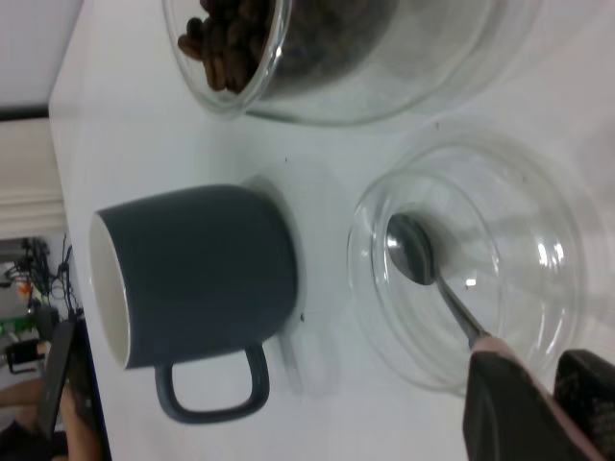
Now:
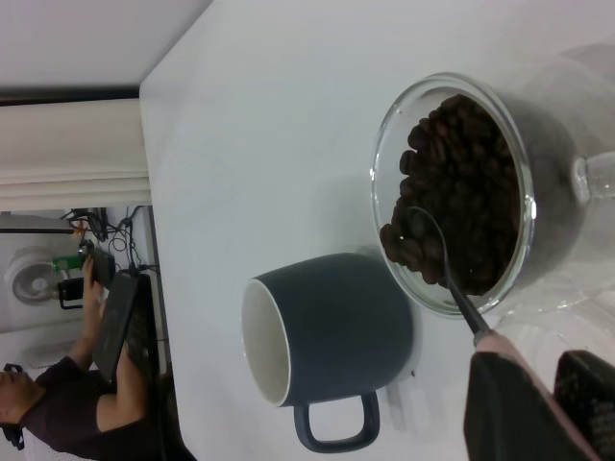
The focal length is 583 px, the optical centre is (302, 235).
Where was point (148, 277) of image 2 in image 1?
[84, 319]
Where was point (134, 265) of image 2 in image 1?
[72, 311]
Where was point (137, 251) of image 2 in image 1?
[75, 295]
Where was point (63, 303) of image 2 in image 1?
[13, 367]
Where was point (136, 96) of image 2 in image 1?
[46, 115]
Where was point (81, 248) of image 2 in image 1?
[29, 308]
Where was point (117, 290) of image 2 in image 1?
[58, 339]
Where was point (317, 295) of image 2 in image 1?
[166, 220]
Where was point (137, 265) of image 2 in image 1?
[75, 310]
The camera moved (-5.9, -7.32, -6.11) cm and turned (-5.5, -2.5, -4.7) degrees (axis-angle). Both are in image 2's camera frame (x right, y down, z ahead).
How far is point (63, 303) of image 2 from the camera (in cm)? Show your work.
Match in image 1: (13, 367)
Lens distortion: small
With the camera's turn undone = (13, 367) rotated by (5.5, 2.5, 4.7) degrees = (41, 285)
Parallax in x = 41 − 63 = -22 px
Pixels from centre = 41 − 302 = -261 px
Depth = (focal length × move right − pixels from centre × move ahead) / parallax = (583 × (-5.9) − (-261) × (-6.11)) / (-22) = (-3439.7 − 1594.71) / (-22) = -5034.41 / (-22) = 228.8 cm
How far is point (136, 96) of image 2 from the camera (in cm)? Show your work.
Match in image 1: (46, 115)
Lens distortion: small
With the camera's turn undone = (46, 115) rotated by (5.5, 2.5, 4.7) degrees = (83, 38)
Parallax in y = 38 − 96 = -58 px
Pixels from centre = 38 − 235 = -197 px
Depth = (focal length × move down − pixels from centre × move ahead) / parallax = (583 × (-7.32) − (-197) × (-6.11)) / (-58) = (-4267.56 − 1203.67) / (-58) = -5471.23 / (-58) = 94.3 cm
